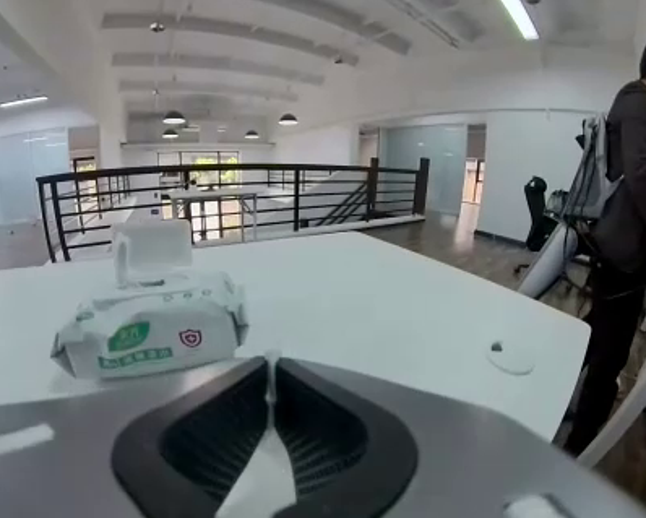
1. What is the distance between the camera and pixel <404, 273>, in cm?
Approx. 44.5 cm.
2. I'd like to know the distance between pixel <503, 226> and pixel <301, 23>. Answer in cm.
Approx. 469.8 cm.
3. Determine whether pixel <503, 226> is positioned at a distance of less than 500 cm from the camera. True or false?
True.
